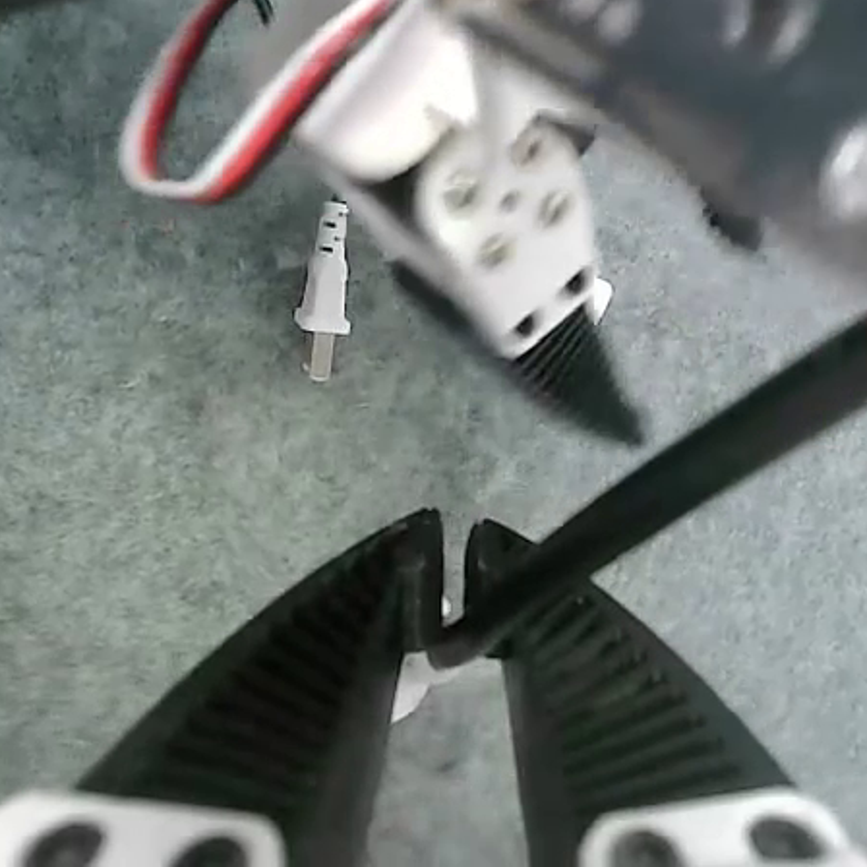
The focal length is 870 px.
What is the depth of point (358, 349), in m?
0.29
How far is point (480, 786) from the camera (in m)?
0.34
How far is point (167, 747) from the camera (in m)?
0.08
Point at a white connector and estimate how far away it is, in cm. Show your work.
Location: (322, 310)
Endpoints: (320, 219), (323, 380)
Span in the image = sqrt((323 - 320)^2 + (380 - 219)^2) = 161 px
Real span ≈ 4.9 cm
Depth = focal length * real span / span in the image = 870 * 4.9 / 161 = 26.5 cm
